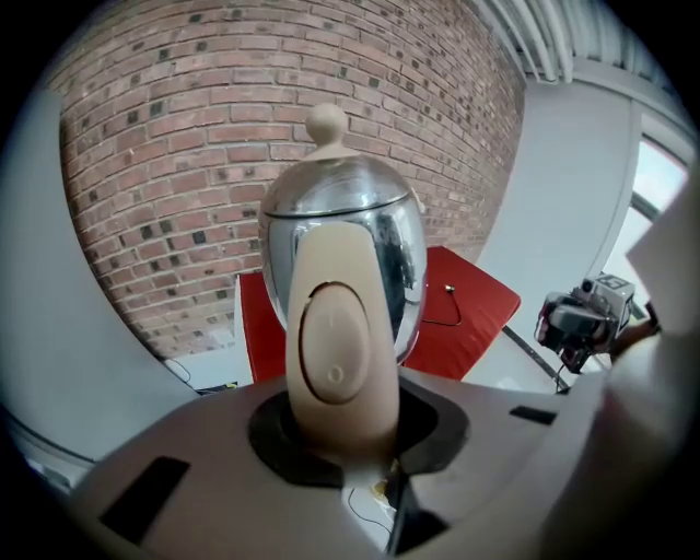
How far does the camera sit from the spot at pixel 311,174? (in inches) Its depth is about 3.4 in.
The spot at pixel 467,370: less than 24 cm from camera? no
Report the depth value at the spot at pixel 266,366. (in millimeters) About 309 mm.
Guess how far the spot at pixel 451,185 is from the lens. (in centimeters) The depth is 79.8 cm.
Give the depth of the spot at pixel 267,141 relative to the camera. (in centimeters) Roughly 36.1 cm.
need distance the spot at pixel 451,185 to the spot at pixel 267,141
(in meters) Roughly 0.941 m.
